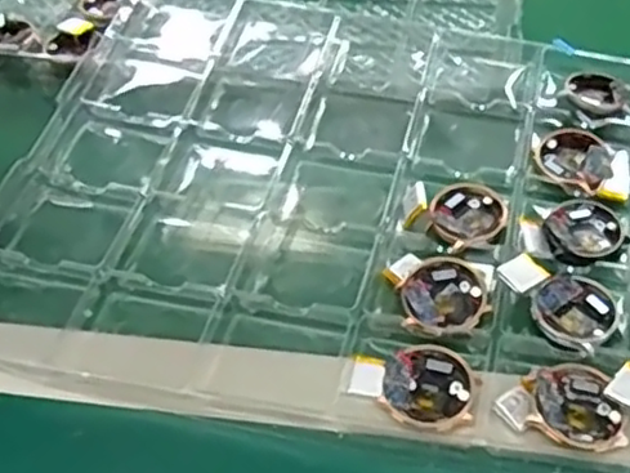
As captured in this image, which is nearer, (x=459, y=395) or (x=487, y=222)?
(x=459, y=395)

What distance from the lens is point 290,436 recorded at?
38.1 cm

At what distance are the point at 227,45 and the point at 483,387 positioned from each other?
0.30 metres

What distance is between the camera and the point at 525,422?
366 millimetres

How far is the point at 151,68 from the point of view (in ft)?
1.91

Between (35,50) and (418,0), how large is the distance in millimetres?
294

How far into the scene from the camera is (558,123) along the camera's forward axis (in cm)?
49.8

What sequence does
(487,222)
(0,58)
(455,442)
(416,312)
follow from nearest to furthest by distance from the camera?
(455,442) < (416,312) < (487,222) < (0,58)

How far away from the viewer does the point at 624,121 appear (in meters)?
0.49

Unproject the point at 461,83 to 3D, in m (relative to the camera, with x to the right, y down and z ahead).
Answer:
(0.101, -0.105, 0.538)

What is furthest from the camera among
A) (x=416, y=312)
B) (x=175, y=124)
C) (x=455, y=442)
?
(x=175, y=124)

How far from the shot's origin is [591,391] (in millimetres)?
373

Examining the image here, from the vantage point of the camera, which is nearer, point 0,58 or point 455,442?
point 455,442

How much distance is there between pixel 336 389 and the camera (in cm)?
38.8

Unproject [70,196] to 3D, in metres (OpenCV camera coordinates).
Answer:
(-0.147, -0.024, 0.495)

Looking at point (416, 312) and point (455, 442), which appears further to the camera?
point (416, 312)

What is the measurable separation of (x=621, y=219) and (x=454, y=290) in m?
0.11

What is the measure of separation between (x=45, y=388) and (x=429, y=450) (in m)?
0.20

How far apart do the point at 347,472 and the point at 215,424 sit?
69 mm

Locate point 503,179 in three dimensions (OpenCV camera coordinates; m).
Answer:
(0.114, -0.034, 0.475)

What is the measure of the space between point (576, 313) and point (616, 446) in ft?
0.27

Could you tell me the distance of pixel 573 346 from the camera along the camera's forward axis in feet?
1.27

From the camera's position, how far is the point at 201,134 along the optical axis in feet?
1.70
